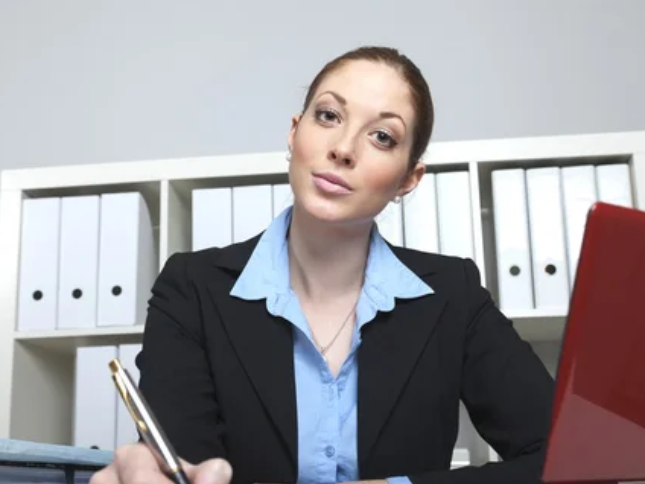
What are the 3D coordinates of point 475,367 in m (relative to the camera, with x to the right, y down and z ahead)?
(0.24, 0.20, 1.29)

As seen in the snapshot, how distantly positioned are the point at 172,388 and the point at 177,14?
1868 millimetres

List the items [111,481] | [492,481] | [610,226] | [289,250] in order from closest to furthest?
1. [610,226]
2. [111,481]
3. [492,481]
4. [289,250]

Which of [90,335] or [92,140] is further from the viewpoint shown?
[92,140]

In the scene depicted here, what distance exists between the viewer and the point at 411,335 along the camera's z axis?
4.21ft

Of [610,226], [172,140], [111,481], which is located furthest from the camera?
[172,140]

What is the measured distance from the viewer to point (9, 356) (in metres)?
2.00

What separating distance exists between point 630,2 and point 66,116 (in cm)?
183

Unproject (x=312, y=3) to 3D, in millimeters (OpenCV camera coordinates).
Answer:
(-33, -774, 2652)

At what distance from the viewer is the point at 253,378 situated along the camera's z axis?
1.21 metres

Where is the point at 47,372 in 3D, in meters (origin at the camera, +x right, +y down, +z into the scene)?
(-0.75, 0.36, 2.18)

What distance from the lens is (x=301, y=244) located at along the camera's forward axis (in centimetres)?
139

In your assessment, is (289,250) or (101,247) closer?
(289,250)

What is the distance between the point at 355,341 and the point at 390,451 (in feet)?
0.58

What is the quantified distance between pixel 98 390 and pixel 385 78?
1.12m

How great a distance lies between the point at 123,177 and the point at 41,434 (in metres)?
0.73

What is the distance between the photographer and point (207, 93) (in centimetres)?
262

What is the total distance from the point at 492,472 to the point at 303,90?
1.80 m

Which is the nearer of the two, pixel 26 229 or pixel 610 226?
pixel 610 226

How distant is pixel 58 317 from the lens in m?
2.02

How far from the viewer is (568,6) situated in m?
2.58

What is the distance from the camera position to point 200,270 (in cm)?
133

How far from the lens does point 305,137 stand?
1.30 meters
